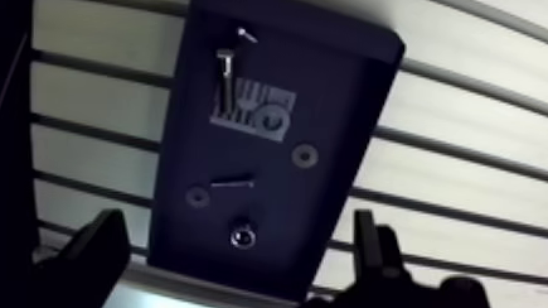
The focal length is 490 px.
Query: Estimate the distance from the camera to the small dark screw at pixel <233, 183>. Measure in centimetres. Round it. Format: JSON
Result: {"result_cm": 34}
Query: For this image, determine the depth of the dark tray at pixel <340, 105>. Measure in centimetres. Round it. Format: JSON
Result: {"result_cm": 31}
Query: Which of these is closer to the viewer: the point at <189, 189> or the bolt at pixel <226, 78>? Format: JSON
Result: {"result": "bolt at pixel <226, 78>"}
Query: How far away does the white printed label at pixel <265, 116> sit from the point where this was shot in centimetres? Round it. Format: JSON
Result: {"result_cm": 31}
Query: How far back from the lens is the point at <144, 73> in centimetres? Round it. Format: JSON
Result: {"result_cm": 32}
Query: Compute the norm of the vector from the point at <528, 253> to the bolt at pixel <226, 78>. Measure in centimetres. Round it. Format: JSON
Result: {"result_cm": 28}
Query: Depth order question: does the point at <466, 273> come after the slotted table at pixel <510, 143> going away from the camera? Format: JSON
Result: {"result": true}
